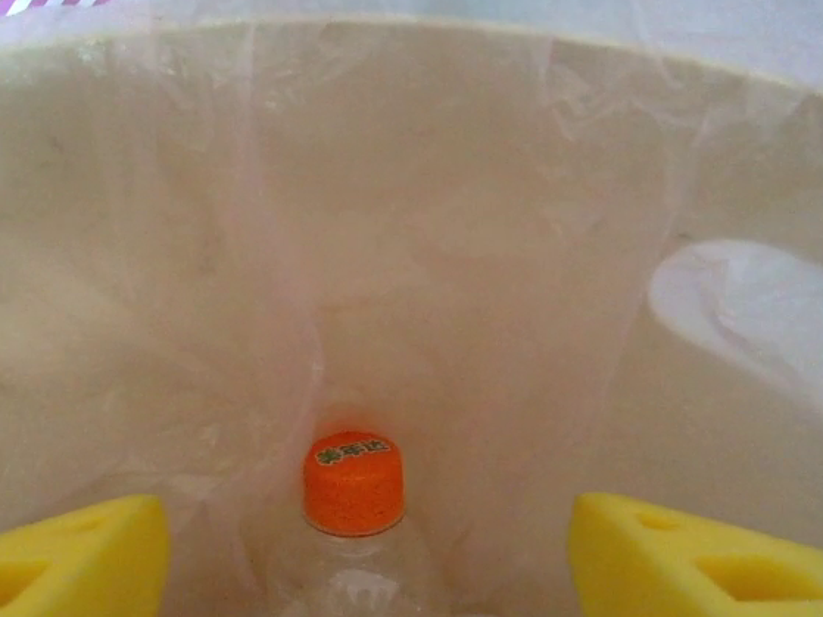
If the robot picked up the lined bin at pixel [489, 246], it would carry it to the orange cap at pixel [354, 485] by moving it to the left in the frame.
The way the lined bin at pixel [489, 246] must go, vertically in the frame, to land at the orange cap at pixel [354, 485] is down.
